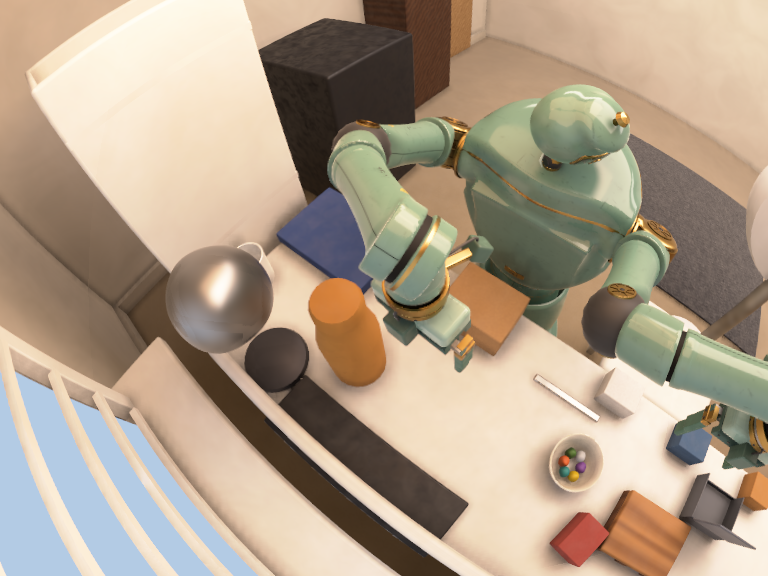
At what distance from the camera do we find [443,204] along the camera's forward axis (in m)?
1.998

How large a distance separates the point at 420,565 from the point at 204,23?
5.608ft

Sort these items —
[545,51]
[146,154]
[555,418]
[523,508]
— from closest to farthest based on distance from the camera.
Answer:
[146,154], [523,508], [555,418], [545,51]

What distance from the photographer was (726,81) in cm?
182.6

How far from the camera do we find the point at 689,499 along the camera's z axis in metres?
0.546

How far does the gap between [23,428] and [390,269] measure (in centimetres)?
53.2

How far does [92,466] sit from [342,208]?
32.86 inches

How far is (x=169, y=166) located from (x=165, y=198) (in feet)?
0.229

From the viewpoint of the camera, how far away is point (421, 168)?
7.079 feet

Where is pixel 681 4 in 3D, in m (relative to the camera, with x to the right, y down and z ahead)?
(2.327, -2.218, 1.668)

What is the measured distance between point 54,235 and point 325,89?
4.586ft

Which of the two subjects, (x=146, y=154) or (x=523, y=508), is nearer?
(x=146, y=154)

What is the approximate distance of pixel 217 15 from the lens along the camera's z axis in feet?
1.703

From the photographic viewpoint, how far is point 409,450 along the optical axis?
0.706m

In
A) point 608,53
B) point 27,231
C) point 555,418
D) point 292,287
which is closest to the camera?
point 555,418

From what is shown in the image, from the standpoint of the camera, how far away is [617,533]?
526 mm

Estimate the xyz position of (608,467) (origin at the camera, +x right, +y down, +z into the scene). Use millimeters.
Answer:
(476, 380, 636)

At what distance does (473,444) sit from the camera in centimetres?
70.0

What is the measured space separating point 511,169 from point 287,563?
87.7 cm

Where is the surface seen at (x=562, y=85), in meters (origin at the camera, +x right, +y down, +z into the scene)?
(1.521, -1.726, 2.637)

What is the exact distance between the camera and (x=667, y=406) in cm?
90.6

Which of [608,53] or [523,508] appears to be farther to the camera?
[608,53]

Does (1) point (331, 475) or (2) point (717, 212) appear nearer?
(1) point (331, 475)
